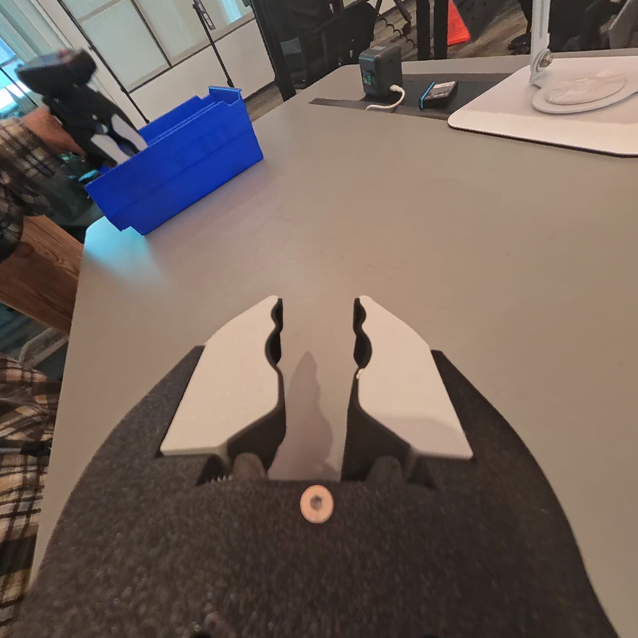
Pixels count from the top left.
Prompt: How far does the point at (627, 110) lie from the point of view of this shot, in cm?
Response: Approx. 24.8cm

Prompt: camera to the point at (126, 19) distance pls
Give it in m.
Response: Approx. 3.318m

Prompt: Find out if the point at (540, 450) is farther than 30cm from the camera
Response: No

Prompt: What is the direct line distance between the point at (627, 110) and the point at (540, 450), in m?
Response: Approx. 0.332m

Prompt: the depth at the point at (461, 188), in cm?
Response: Approx. 27.0cm

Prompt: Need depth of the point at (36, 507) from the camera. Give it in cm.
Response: Approx. 24.2cm

